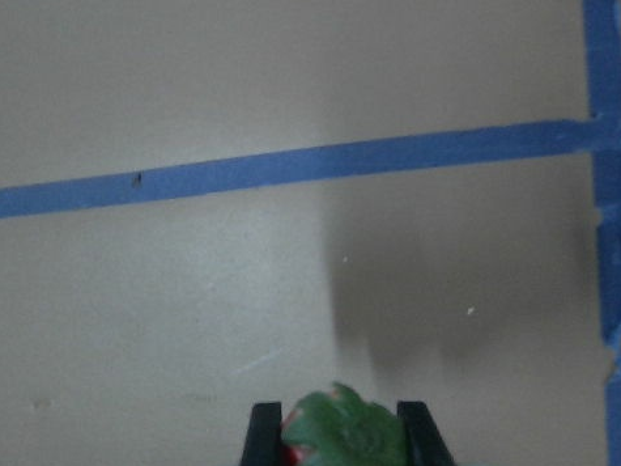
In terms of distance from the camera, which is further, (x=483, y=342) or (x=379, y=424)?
(x=483, y=342)

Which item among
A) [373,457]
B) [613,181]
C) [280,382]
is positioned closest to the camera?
[373,457]

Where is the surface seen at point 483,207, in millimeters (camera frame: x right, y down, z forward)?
(49, -7, 175)

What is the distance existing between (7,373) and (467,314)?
0.16m

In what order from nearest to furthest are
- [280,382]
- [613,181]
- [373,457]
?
[373,457], [613,181], [280,382]

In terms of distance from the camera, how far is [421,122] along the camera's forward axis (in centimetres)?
17.3

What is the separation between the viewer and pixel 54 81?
0.19 meters

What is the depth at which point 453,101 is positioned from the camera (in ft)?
0.56

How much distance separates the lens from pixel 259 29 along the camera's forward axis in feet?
0.57

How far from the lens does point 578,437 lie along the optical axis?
184 millimetres

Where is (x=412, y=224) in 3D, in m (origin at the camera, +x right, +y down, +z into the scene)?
(0.030, -0.003, 0.179)

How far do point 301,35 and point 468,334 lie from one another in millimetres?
100

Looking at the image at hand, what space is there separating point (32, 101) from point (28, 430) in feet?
0.38

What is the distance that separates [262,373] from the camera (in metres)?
0.20

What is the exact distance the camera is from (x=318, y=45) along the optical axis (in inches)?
6.81

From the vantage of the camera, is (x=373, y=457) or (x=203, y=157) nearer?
(x=373, y=457)

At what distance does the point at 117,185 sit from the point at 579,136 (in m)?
0.14

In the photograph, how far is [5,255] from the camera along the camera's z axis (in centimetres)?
20.1

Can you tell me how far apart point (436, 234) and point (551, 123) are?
44 millimetres

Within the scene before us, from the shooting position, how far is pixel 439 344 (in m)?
0.18

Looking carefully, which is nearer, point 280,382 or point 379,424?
point 379,424

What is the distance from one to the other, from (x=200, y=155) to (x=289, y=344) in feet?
0.21

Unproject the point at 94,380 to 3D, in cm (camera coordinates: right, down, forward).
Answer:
(-7.3, 5.0, 20.5)
